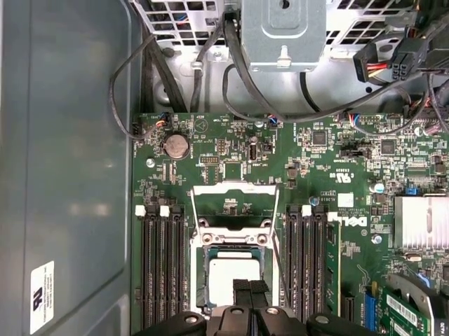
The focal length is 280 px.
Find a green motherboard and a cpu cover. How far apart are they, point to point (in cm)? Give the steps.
Green motherboard: at (330, 175), depth ≈ 23.6 cm
Cpu cover: at (233, 190), depth ≈ 23.5 cm
Gap across the image ≈ 8.4 cm
Depth gap = 23.6 − 23.5 = 0.1 cm
Straight-line distance = √(gap across the image² + depth gap²) = √(8.4² + 0.1²) = 8.4 cm
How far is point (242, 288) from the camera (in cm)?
13.6
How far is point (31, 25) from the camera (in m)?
0.13
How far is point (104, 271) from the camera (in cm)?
20.0
